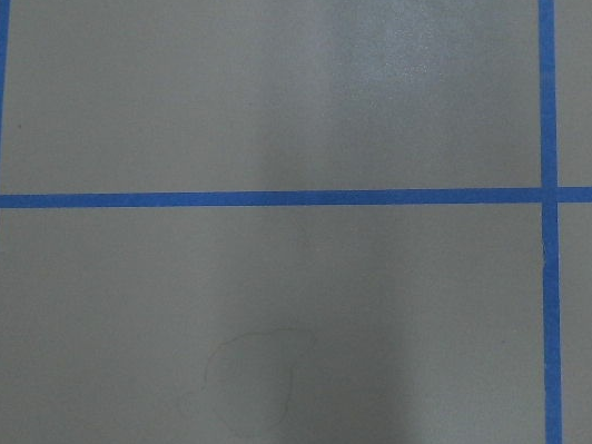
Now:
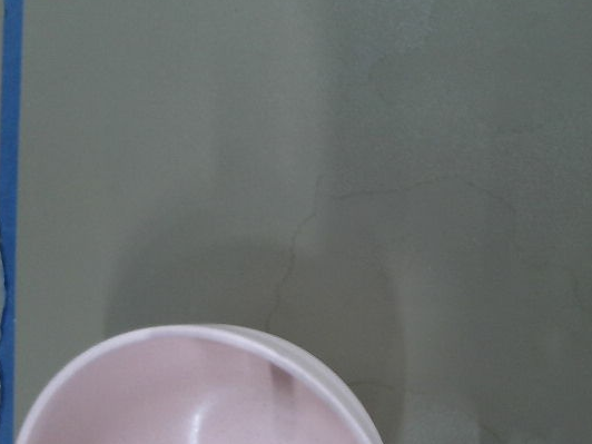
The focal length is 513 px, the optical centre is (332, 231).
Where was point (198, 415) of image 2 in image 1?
out of view
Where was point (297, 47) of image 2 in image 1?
[140, 387]
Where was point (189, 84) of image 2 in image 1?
[83, 402]
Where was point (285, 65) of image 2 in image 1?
[134, 396]
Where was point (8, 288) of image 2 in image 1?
out of view
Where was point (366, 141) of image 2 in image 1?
[176, 439]
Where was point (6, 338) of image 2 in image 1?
out of view
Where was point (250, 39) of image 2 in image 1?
[116, 381]
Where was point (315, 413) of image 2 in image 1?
out of view
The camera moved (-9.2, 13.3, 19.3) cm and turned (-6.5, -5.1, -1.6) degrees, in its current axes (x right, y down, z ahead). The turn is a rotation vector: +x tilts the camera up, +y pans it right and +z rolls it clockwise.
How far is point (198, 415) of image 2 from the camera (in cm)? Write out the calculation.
In image 1: out of view, so can't triangulate
Depth ≈ 19.1 cm
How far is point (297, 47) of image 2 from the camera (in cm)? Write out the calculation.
In image 1: (140, 387)
Lens distortion: small
Corrected for the turn = (140, 387) rotated by (6.5, 5.1, 1.6) degrees = (192, 317)
Disparity in y = 317 − 47 = 270 px
Pixels from centre = 317 − 231 = 86 px
Depth = (focal length × move down − pixels from centre × move ahead) / disparity = (513 × 13.3 − 86 × 19.3) / 270 = (6822.9 − 1659.8) / 270 = 5163.1 / 270 = 19.1 cm
